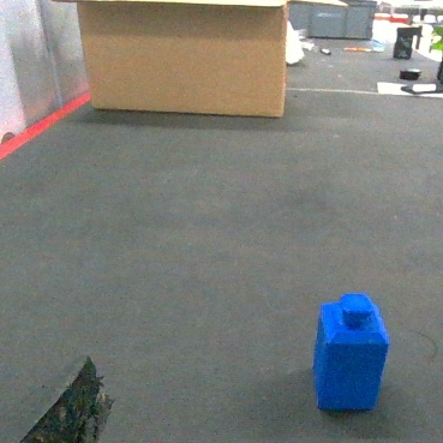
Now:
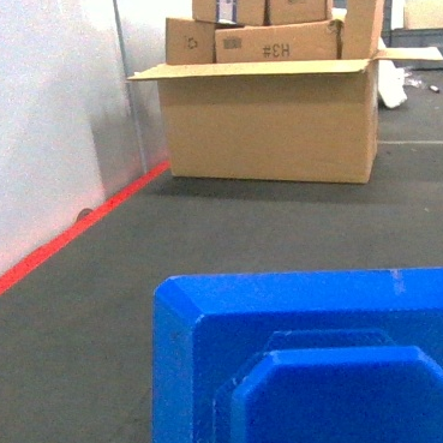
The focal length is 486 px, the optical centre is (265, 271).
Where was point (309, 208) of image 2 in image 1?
[233, 134]
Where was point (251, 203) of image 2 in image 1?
[178, 130]
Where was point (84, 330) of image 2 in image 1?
[48, 219]
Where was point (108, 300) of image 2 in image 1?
[63, 198]
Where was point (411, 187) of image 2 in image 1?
[319, 121]
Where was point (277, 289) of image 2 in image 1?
moved
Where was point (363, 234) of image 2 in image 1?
[286, 152]
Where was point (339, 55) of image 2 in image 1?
out of view
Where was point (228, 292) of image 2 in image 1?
moved
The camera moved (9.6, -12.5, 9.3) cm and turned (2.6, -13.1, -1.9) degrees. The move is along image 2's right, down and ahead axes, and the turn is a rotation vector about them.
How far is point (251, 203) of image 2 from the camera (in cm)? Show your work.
Match in image 1: (178, 130)
Lens distortion: small
Corrected for the turn = (178, 130) rotated by (-2.6, 13.1, 1.9) degrees = (295, 154)
Shift in y = 154 - 203 = -49 px
Pixels from centre = 154 - 271 = -117 px
Depth = (focal length * move down - pixels from centre * move ahead) / shift = (486 * (-12.5) - (-117) * 9.3) / (-49) = (-6075 - (-1088.1)) / (-49) = -4986.9 / (-49) = 101.8 cm
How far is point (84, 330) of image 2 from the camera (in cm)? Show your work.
Match in image 1: (48, 219)
Lens distortion: small
Corrected for the turn = (48, 219) rotated by (-2.6, 13.1, 1.9) degrees = (173, 239)
Shift in y = 239 - 330 = -91 px
Pixels from centre = 239 - 271 = -32 px
Depth = (focal length * move down - pixels from centre * move ahead) / shift = (486 * (-12.5) - (-32) * 9.3) / (-91) = (-6075 - (-297.6)) / (-91) = -5777.4 / (-91) = 63.5 cm
